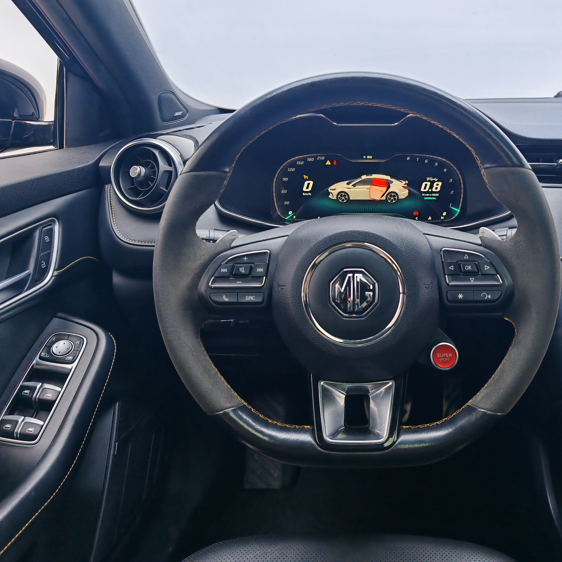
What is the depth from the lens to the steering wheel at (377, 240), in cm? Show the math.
Edge pixels: (153, 270), (559, 270)
Physical span across the view ≈ 38.1 cm
Span in the image = 559 - 153 = 406 px
Focal length ≈ 580 px
Distance from the camera = focal length × physical span / span in the image = 580 × 38.1 / 406 = 54.4 cm
